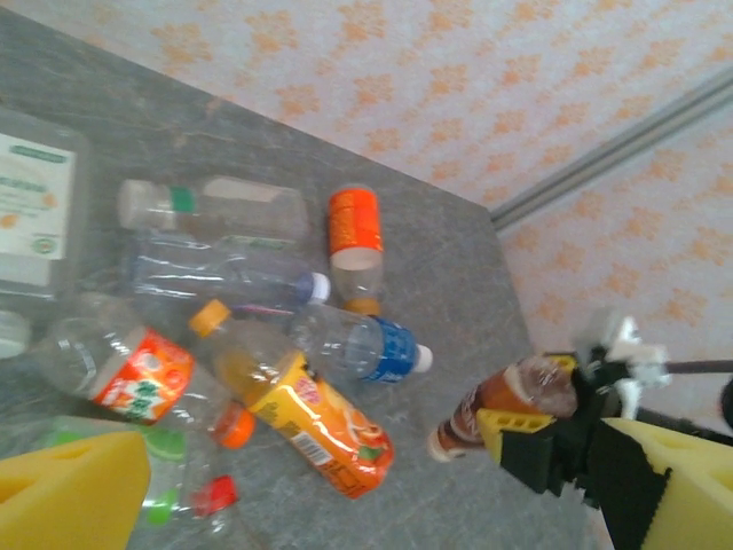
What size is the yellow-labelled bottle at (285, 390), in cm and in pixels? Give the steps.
True span ~ 20.2 cm
Opposite edges: (202, 309), (381, 482)
Apparent span = sqrt((381 - 202)**2 + (482 - 309)**2) = 249 px
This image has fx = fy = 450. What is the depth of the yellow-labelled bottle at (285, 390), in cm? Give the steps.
Distance from the camera = focal length * true span / apparent span = 450 * 20.2 / 249 = 36.5 cm
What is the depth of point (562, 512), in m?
0.622
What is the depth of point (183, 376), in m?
0.304
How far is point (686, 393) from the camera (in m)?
0.625
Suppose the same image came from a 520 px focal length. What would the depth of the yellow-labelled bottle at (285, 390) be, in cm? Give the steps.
Distance from the camera = focal length * true span / apparent span = 520 * 20.2 / 249 = 42.2 cm
